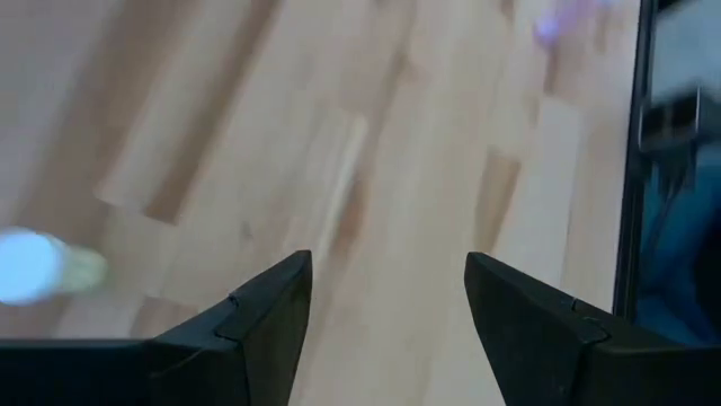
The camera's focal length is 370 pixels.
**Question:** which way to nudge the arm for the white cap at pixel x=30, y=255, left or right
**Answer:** Left

